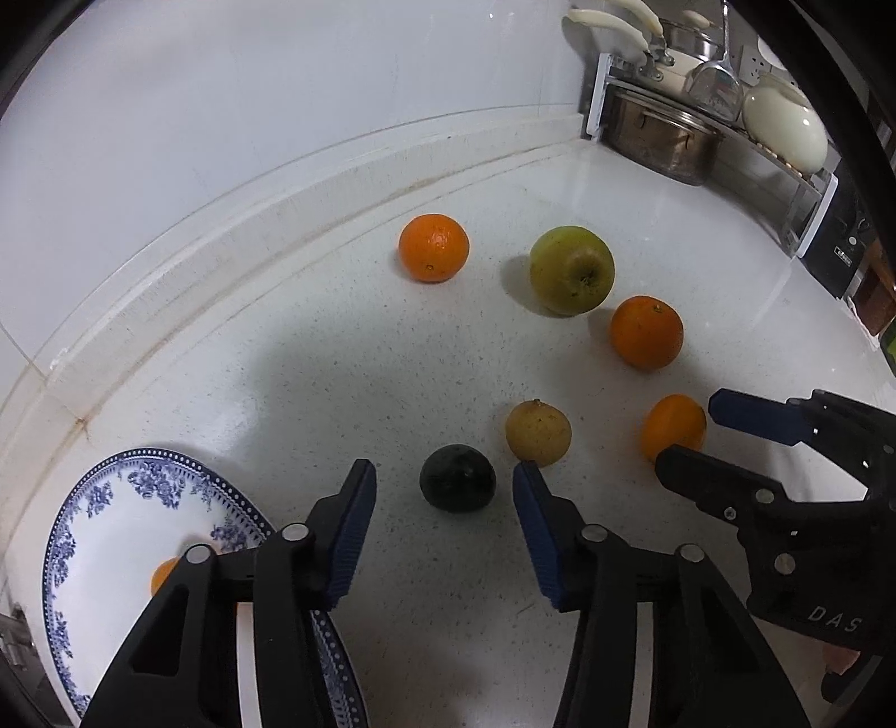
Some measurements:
**Question:** How far apart are the raised ledge @ 279,223 and the dark green fruit @ 458,478 in real space, point to point? No need to be exact.
**Answer:** ~208mm

**Question:** Who is nearer to the camera, the dark green fruit @ 458,478 or the green apple?
**Answer:** the dark green fruit

**Question:** Give me the width of the dark green fruit @ 458,478, please. No need to be exact.
**Answer:** ~28mm

**Question:** How far away from the viewer does the yellowish fruit @ 539,433 sit? No need to be exact.
**Answer:** ~124mm

**Question:** farther from camera: the raised ledge or the steel pot?
**Answer:** the steel pot

